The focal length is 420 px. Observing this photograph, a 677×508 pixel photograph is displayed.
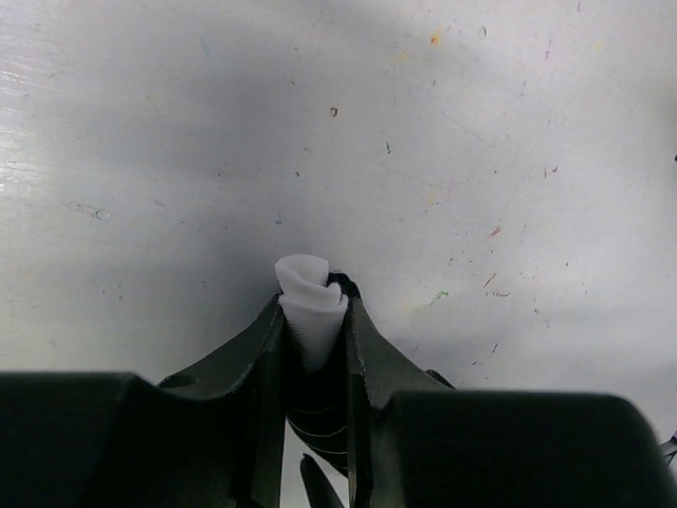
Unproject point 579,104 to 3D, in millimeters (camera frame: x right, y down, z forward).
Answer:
(109, -69, 185)

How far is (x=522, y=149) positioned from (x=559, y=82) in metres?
0.03

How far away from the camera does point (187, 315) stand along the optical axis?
13.9cm

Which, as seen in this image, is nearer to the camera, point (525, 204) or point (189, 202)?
point (189, 202)

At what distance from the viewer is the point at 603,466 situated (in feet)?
0.11

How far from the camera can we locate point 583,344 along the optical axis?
29.1 cm

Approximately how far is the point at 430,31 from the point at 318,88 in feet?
0.14

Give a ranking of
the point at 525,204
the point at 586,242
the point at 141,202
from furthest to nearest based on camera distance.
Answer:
the point at 586,242
the point at 525,204
the point at 141,202

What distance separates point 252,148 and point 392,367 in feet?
0.26

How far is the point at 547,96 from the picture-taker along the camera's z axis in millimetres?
174

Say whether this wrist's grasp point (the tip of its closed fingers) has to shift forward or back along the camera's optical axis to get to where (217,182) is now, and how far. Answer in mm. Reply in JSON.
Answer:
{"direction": "back", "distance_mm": 24}

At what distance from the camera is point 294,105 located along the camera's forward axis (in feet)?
0.41

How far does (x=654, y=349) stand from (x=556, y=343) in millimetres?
166

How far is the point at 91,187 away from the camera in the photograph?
11.0 cm

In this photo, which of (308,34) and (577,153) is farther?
(577,153)

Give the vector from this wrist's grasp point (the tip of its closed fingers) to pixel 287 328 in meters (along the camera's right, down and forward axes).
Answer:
(-0.008, 0.002, -0.036)

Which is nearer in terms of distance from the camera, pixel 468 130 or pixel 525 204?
pixel 468 130

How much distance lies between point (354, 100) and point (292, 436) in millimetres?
107

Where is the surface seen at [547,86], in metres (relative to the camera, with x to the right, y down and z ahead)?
(0.088, -0.071, 0.172)

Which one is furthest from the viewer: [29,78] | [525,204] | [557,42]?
[525,204]

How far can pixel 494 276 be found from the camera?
0.686ft

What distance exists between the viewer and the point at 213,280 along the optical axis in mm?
138

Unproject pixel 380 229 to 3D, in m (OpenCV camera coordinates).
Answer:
(0.017, -0.011, 0.162)

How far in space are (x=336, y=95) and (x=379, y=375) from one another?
9.0cm

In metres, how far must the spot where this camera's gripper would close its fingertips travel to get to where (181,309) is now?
0.05

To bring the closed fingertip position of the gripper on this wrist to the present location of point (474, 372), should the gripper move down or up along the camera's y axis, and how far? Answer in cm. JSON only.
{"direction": "down", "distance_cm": 4.9}

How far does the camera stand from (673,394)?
453mm
